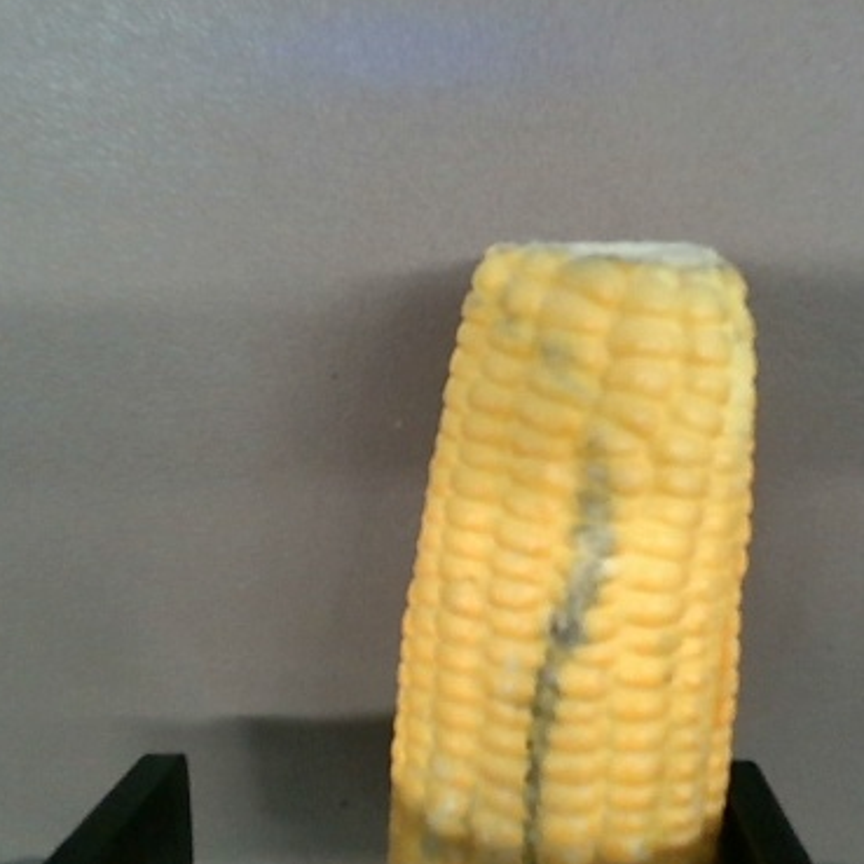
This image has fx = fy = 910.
Aligning the TCP with the corn requires a shift to the right.
Relative to where the jaws point in the wrist view, the corn is 46 millimetres up.
